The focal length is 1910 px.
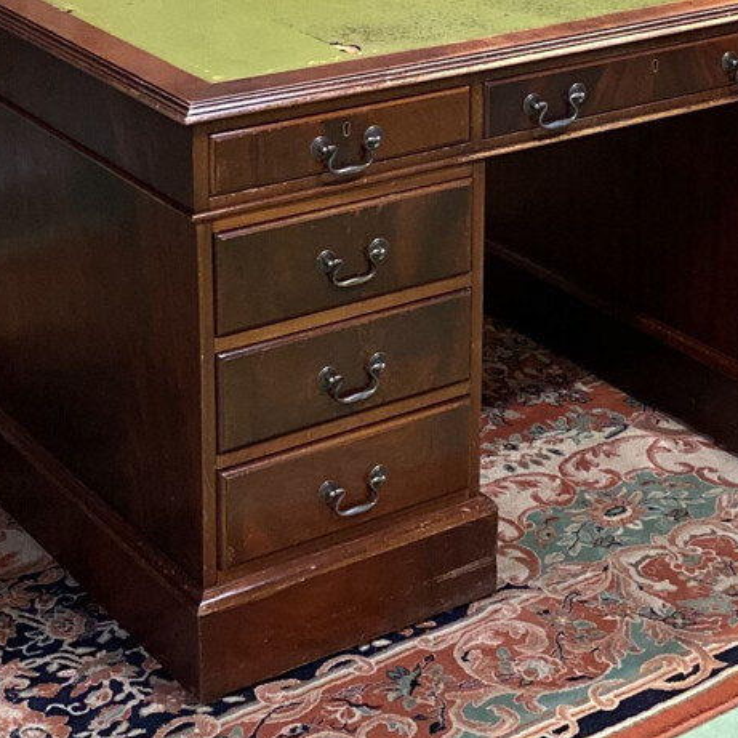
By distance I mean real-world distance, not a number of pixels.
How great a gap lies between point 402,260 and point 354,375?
0.18 metres

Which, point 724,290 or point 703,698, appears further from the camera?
point 724,290

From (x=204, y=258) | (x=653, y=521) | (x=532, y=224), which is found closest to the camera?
(x=204, y=258)

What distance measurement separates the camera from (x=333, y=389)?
2.80m

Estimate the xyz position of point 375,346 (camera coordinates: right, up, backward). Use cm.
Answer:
(1, 3, -282)

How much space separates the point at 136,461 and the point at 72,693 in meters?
0.35

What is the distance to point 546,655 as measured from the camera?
2.94 metres

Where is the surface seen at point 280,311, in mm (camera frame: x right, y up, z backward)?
(-124, 81, -2701)

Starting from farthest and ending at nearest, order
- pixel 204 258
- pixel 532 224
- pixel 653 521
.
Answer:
pixel 532 224 > pixel 653 521 > pixel 204 258

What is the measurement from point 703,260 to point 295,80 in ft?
3.89

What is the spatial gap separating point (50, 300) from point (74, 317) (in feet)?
0.27

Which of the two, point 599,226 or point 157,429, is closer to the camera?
point 157,429

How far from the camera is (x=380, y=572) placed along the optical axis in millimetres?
2947

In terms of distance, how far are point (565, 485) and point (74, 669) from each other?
1.00 m

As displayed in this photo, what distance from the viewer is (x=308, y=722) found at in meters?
2.79

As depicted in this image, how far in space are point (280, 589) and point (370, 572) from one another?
0.16m

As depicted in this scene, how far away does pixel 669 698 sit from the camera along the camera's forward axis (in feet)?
9.26

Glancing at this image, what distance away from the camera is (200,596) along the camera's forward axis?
9.13ft

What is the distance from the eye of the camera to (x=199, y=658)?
279cm

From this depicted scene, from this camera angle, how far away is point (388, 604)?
9.77 feet

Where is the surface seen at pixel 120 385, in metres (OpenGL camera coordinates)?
(-0.37, -0.02, -2.90)

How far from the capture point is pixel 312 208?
2.67 m

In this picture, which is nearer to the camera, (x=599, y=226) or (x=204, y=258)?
(x=204, y=258)
